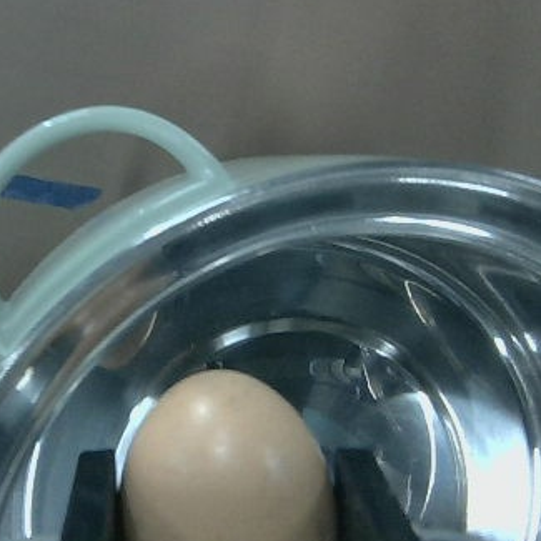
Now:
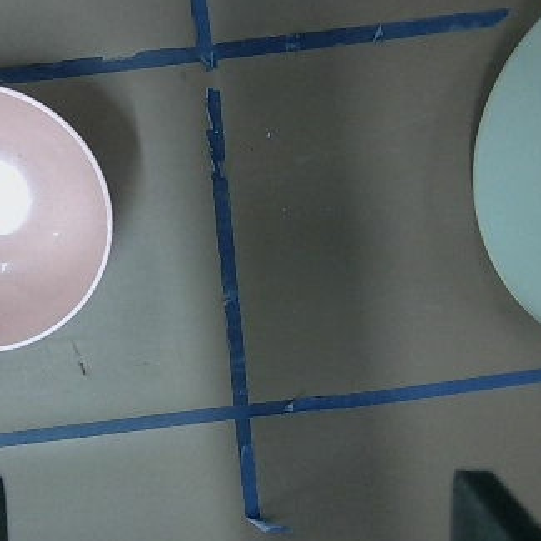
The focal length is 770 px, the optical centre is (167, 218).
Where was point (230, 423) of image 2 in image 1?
out of view
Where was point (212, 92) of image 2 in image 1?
out of view
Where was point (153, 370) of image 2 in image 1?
out of view
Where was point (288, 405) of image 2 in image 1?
out of view
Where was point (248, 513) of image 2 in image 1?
out of view
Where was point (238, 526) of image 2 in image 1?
out of view
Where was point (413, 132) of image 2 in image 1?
out of view
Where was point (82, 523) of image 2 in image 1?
out of view
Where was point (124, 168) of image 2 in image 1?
out of view
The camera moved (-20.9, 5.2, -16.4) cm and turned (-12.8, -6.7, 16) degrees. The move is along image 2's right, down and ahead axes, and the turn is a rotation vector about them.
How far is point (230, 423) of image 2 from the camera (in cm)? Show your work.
Same point in image 1: out of view, so can't triangulate
Estimated depth ≈ 51.5 cm
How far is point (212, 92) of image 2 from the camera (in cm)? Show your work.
Same point in image 1: out of view, so can't triangulate
Estimated depth ≈ 46.9 cm
